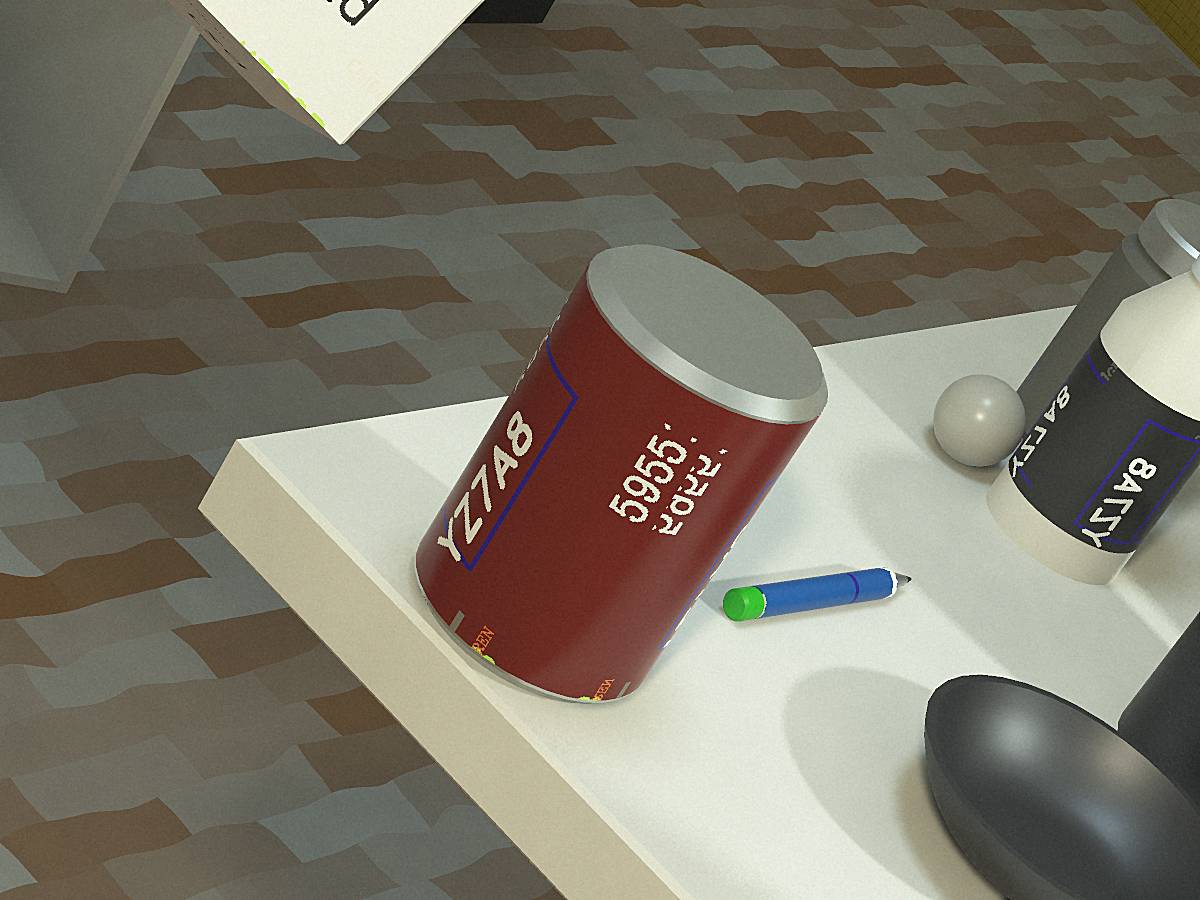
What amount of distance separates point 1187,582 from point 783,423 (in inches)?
14.46

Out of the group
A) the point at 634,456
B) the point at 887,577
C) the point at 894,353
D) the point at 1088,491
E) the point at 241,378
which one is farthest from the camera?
the point at 241,378

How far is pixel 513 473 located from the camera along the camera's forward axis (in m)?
0.832

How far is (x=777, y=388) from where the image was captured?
2.678ft

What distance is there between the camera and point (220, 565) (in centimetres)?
212.3

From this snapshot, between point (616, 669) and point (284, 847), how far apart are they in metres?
1.093

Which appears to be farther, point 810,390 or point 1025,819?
point 1025,819

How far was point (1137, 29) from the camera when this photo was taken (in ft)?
14.319

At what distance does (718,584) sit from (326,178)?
5.816 ft

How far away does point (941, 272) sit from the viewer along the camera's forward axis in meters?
3.239

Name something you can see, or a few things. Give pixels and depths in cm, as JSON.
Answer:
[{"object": "pen", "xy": [811, 593], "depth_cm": 96.1}, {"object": "ball", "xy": [979, 420], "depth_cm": 109.8}]

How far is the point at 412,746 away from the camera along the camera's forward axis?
6.777ft

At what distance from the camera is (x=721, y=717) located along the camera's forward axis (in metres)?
0.893

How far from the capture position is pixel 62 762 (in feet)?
6.127

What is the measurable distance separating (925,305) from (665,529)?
2.348 meters

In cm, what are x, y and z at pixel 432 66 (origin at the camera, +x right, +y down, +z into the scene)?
(-16.2, -37.0, 299.8)

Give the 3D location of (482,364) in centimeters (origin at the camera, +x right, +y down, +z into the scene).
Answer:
(-9.7, -7.0, 255.4)

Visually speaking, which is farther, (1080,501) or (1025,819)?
(1080,501)
